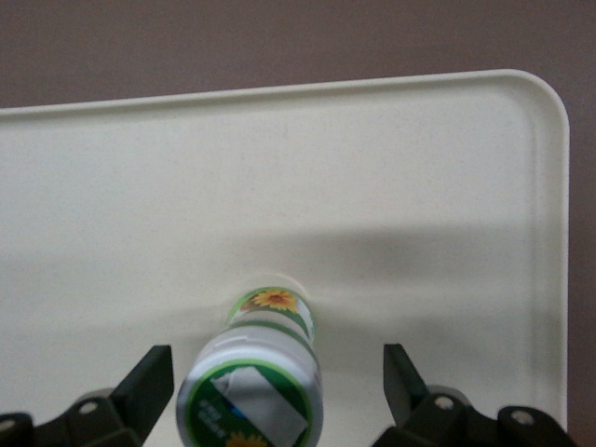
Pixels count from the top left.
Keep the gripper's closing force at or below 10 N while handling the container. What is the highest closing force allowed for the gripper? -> 10 N
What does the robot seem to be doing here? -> Picking up or placing a container
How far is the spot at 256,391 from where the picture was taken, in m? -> 0.127 m
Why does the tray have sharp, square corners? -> The tray's visible corner is actually rounded, not sharp and square.
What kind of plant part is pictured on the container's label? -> Flower
